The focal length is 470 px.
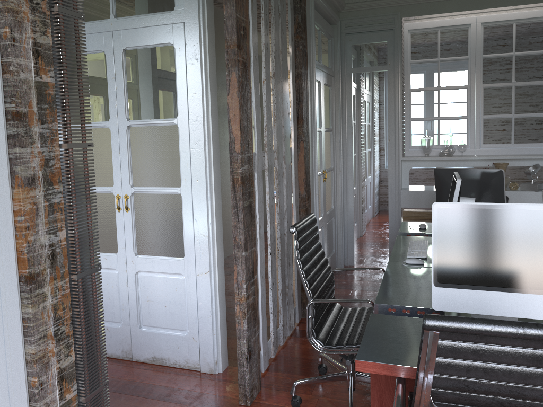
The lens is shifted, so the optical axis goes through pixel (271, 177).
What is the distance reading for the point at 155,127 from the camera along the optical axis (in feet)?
9.70

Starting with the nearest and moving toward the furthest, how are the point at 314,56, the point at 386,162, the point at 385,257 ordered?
the point at 314,56, the point at 385,257, the point at 386,162

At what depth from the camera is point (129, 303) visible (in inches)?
124

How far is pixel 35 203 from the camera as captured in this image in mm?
1311

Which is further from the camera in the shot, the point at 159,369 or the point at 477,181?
the point at 477,181

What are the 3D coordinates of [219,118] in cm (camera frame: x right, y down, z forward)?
(-62, -70, 562)

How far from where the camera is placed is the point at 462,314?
1.94 meters

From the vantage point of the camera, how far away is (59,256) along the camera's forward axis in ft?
4.58

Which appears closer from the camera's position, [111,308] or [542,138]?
[111,308]

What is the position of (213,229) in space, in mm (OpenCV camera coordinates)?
(-359, 321, 2899)

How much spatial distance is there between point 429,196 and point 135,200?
125 inches

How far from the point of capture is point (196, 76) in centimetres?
280

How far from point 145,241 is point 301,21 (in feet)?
6.56

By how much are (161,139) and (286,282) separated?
1362 mm

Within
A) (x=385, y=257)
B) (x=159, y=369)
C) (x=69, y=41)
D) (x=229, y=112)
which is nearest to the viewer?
(x=69, y=41)

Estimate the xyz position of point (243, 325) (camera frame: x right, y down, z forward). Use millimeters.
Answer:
(-152, 811, 2564)

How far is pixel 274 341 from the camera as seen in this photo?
3145 millimetres

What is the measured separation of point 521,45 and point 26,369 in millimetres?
5174

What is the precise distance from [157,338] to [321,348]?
125 centimetres

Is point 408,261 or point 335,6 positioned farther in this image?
point 335,6

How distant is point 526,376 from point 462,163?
161 inches

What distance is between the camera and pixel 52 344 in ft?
4.49

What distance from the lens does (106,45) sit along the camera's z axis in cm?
300
